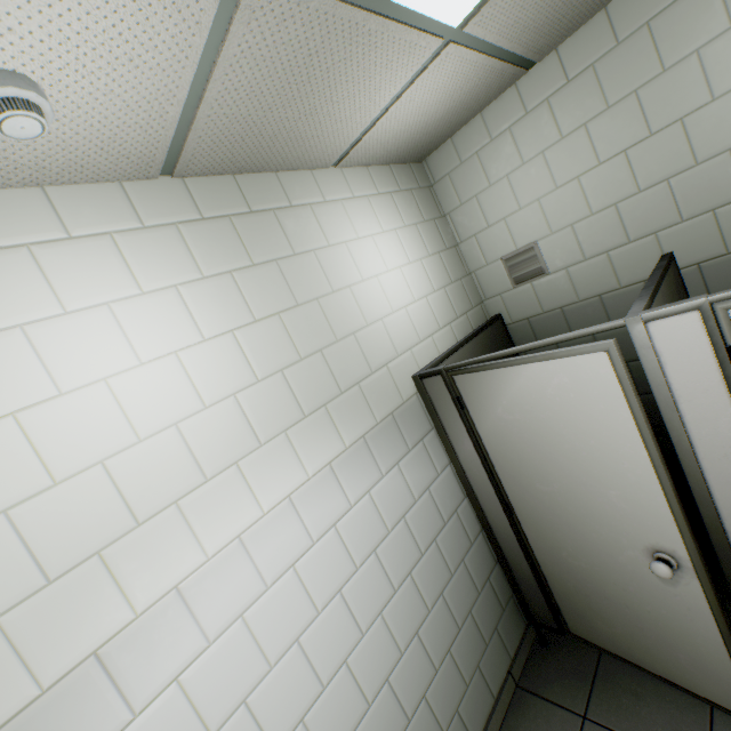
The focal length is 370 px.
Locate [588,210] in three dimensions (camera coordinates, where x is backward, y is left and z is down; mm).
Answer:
(-2287, -1397, -968)

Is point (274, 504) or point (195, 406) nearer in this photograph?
point (195, 406)

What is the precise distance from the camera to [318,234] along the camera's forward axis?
6.62 ft

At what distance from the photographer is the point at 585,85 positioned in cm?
207

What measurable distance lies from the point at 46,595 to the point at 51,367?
2.23 ft

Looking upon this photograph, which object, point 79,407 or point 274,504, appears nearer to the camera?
point 79,407

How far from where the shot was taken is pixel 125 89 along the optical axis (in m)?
1.06

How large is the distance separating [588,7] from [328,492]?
2.70 meters

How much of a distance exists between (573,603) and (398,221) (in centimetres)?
254

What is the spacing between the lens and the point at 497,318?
286 cm

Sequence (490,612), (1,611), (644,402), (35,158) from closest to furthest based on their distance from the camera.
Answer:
(1,611), (35,158), (490,612), (644,402)

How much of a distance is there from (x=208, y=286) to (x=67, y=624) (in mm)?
1224

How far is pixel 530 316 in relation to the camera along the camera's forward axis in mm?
2787

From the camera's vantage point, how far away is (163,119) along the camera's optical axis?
1.23m

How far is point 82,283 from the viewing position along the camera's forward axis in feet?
4.21

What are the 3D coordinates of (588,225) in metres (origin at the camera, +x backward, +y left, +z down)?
(-2.32, -1.42, -0.89)

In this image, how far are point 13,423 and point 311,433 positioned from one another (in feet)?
3.38

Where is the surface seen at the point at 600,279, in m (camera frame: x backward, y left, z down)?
(-2.39, -1.54, -0.56)

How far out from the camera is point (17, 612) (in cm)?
102

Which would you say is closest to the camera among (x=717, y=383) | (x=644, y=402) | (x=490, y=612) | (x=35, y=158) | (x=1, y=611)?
(x=1, y=611)

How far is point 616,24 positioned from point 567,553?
109 inches

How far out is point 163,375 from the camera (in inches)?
54.4

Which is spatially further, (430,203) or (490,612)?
(430,203)
